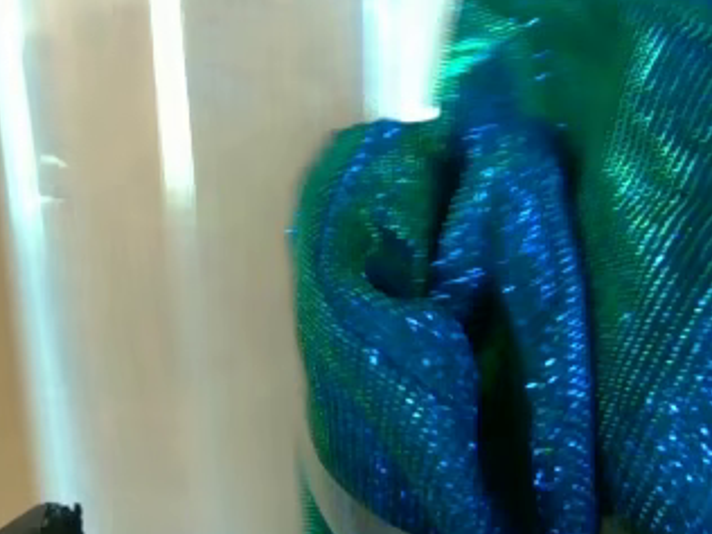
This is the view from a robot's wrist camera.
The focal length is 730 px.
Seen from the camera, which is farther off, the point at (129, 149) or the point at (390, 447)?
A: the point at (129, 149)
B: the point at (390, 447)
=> A
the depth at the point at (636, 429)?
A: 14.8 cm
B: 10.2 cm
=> B
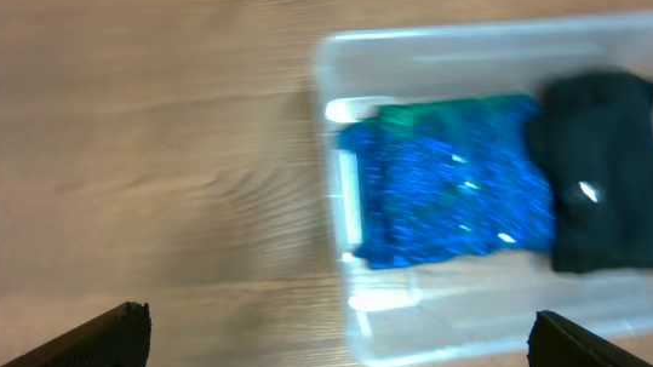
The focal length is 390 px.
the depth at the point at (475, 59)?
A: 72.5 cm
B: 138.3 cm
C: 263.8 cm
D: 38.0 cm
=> D
